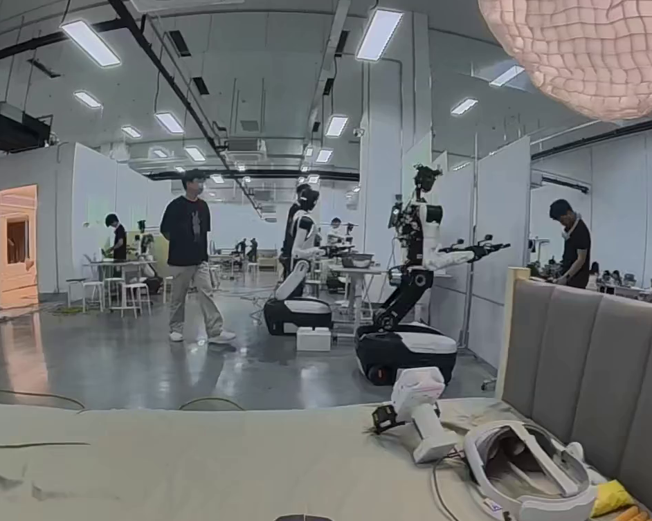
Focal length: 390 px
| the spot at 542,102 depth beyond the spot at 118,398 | 4.6m |
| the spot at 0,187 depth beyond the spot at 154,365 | 2.8m |
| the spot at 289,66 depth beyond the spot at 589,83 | 5.7m |
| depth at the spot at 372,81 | 6.1m |
